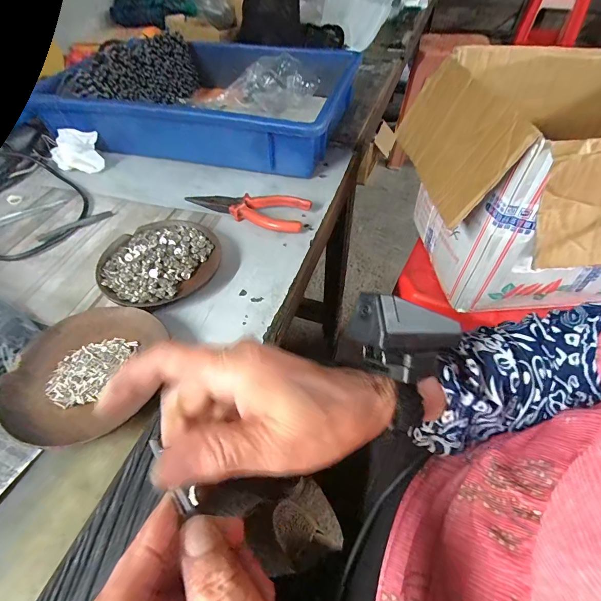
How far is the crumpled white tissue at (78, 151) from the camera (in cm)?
45.9
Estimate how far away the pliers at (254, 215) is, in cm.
39.5
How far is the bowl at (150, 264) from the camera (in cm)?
33.7
